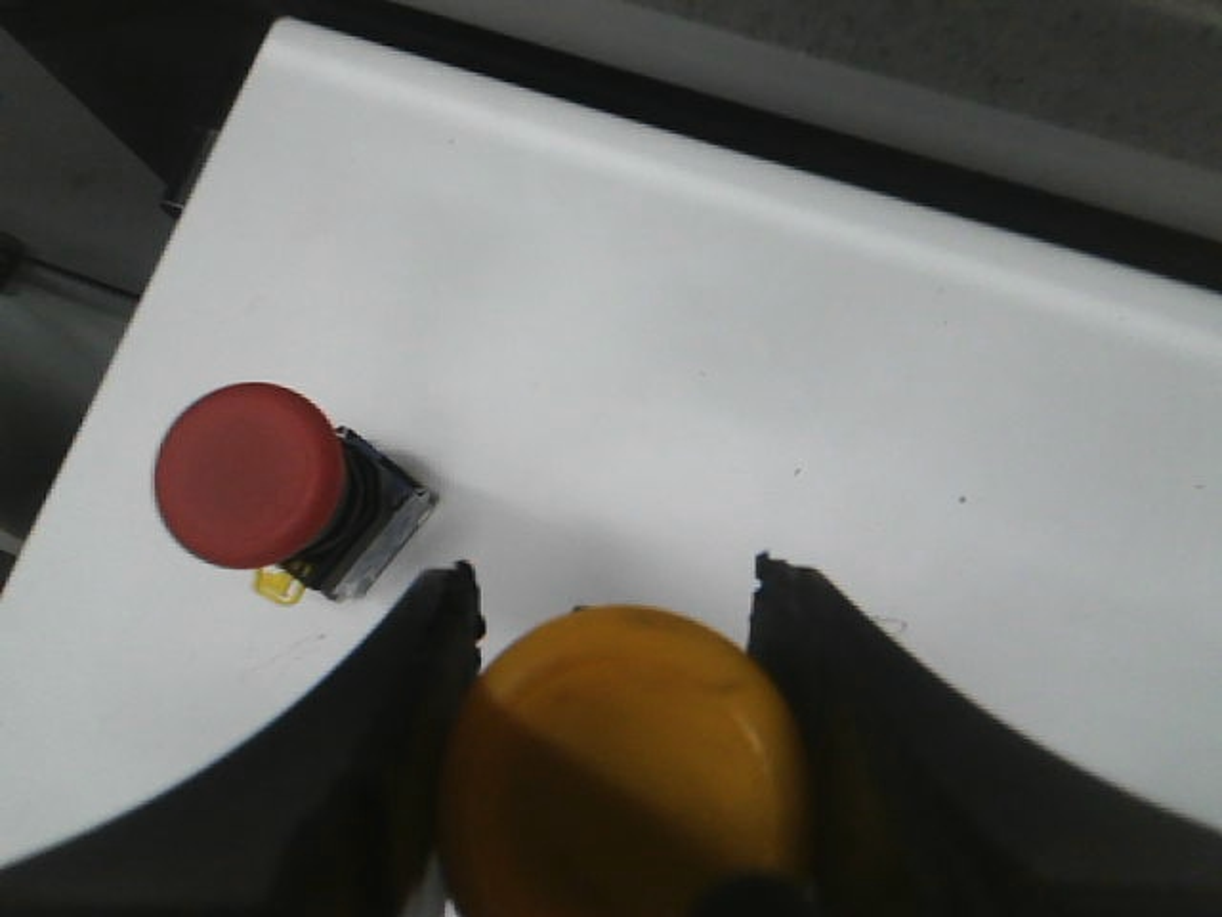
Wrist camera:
Edge to edge, the red button spans 3.7 centimetres.
Along the camera's viewing axis, the red button is 18.8 centimetres out.
